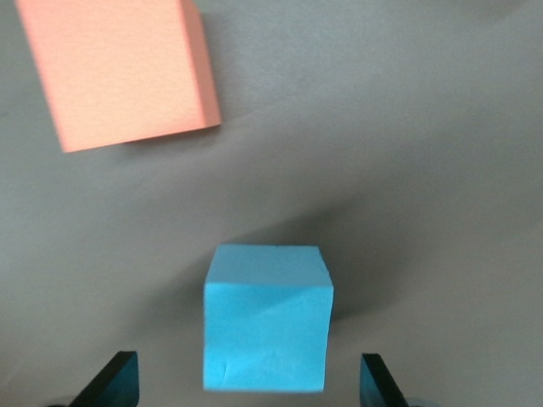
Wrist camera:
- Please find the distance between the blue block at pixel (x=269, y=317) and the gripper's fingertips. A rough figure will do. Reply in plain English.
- 1 inch from the fingertips.
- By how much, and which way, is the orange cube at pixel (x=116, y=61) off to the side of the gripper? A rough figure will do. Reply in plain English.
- 2 inches left, approximately.
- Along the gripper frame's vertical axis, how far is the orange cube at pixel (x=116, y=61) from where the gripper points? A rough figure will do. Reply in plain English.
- Offset is 5 inches up.
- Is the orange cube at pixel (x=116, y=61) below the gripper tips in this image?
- No.
